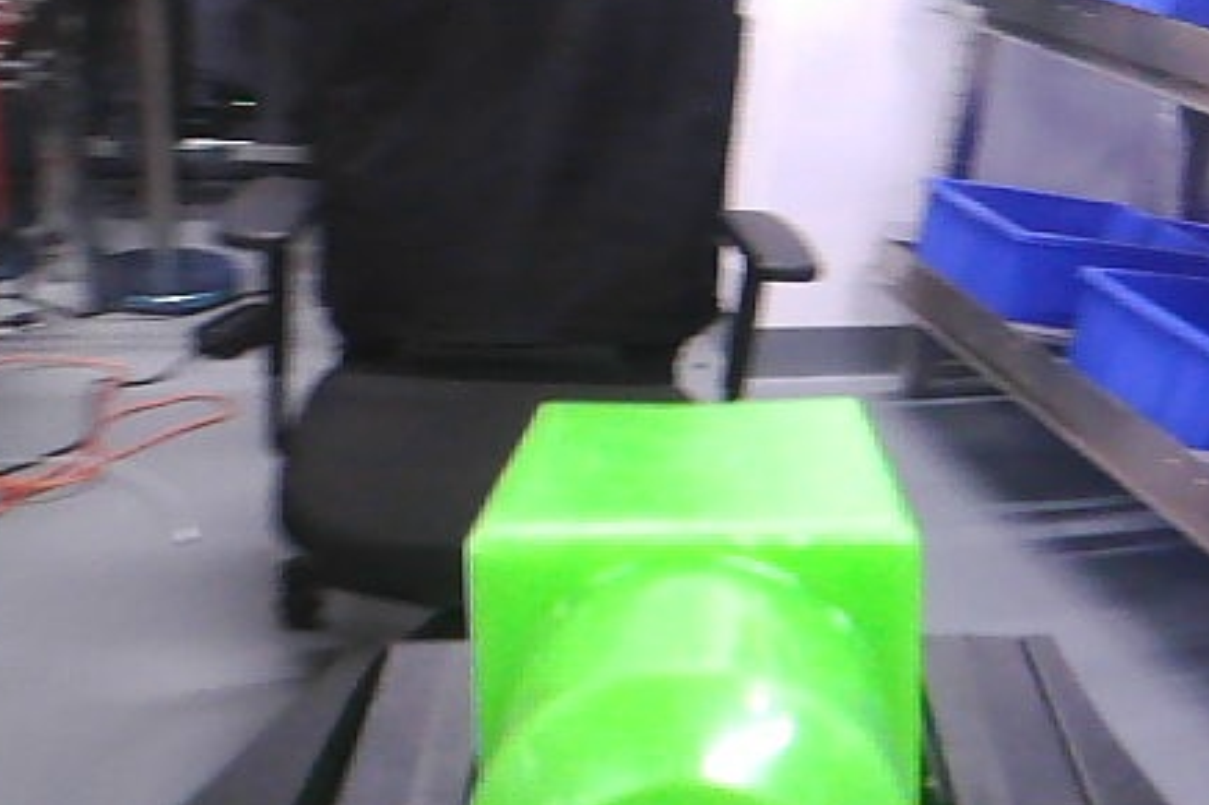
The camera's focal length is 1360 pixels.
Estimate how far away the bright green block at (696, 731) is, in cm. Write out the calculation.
Real span ≈ 3.0 cm
Endpoints: (474, 731), (925, 731)
Span in the image = 925 - 474 = 451 px
Distance = focal length · real span / span in the image = 1360 · 3.0 / 451 = 9.0 cm
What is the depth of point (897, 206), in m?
2.604
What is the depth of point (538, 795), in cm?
8.0
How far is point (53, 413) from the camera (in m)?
2.281
